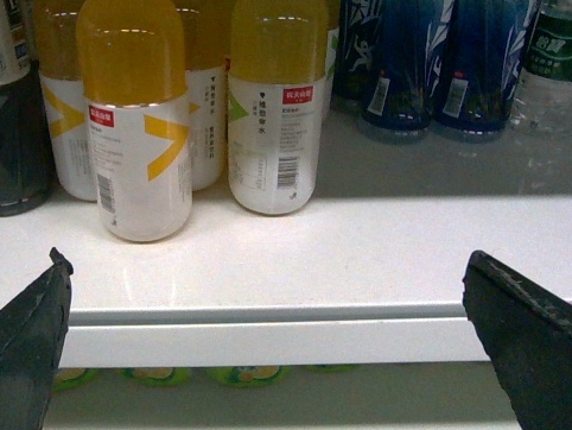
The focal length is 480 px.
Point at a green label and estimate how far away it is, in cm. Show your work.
Position in the image: (558, 55)
Edges: (556, 78), (564, 19)
Apparent size = sqrt((564 - 556)^2 + (78 - 19)^2) = 60 px
Real size: about 5.2 cm
Depth = focal length * real size / apparent size = 480 * 5.2 / 60 = 41.6 cm
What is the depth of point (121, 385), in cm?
51.0
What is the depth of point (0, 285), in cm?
29.0
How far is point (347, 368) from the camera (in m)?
0.50
